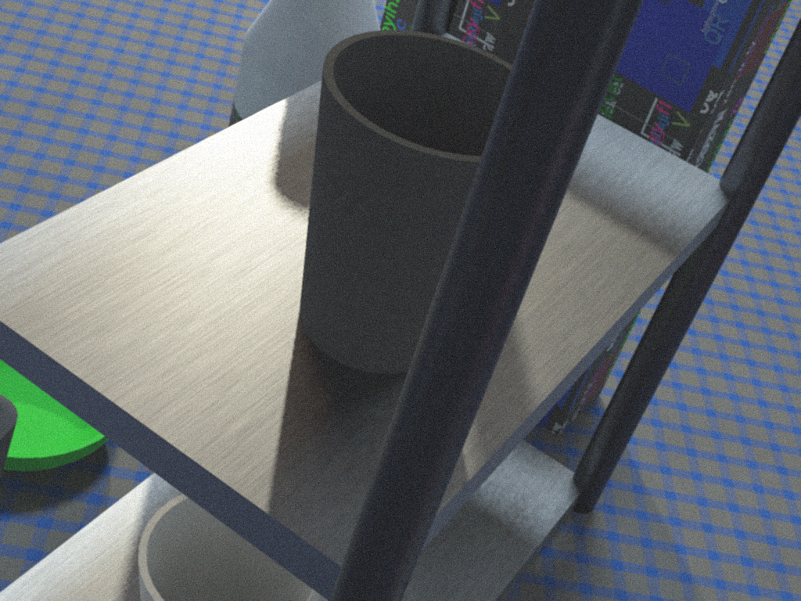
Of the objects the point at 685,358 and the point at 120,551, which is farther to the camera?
the point at 685,358

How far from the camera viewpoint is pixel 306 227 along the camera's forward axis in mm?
457

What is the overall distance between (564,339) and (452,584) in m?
0.211

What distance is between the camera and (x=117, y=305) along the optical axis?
1.309 feet

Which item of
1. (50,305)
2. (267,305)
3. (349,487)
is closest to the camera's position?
(349,487)

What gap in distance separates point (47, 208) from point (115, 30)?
0.803 feet

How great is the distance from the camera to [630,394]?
63.2cm

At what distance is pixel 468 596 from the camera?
0.604m

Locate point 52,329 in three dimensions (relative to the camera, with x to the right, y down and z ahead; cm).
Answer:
(-11.0, 0.9, 38.3)

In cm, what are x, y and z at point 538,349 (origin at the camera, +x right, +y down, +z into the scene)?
(5.0, 1.8, 43.5)

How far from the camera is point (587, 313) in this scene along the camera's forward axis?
0.459 metres

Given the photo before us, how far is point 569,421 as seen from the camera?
2.420 ft

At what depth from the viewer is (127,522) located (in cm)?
58.8

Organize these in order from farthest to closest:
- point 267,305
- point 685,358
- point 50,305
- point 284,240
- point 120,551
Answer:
1. point 685,358
2. point 120,551
3. point 284,240
4. point 267,305
5. point 50,305

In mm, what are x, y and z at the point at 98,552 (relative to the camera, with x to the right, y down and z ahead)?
(-142, 119, 571)

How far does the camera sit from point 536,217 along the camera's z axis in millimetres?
246

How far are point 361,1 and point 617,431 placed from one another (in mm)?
261

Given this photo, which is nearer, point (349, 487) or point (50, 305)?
point (349, 487)

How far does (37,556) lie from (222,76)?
0.480 metres

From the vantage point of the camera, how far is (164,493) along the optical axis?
1.991ft

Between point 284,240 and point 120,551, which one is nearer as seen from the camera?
point 284,240

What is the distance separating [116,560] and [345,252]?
0.267 metres

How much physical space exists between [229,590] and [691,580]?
0.271 metres
